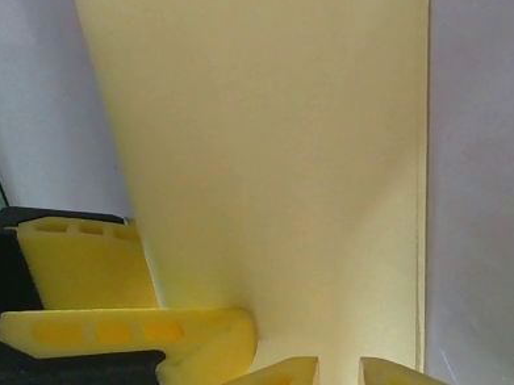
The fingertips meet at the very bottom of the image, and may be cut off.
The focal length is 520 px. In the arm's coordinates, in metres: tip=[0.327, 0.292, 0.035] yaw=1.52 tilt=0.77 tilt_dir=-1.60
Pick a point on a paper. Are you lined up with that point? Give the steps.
Paper: at (257, 34)
Going straight down, the gripper lands at: (407, 325)
Offset right in the image ~ -0.040 m
Offset up in the image ~ 0.054 m
Image right, in the arm's axes = (cos(yaw), sin(yaw)) = (cos(1.52), sin(1.52)) = (0.051, 0.999)
Image up, in the arm's axes = (-sin(yaw), cos(yaw)) = (-0.999, 0.051)
Move = offset right * image right + offset up * image up = -0.040 * (0.051, 0.999) + 0.054 * (-0.999, 0.051) = (-0.056, -0.037) m
New position = tip + move = (0.327, 0.292) + (-0.056, -0.037) = (0.271, 0.255) m
Length of the move = sqrt((-0.056)**2 + (-0.037)**2) = 0.067 m
Lined up (within 0.02 m)? 0.067 >= 0.02, so no
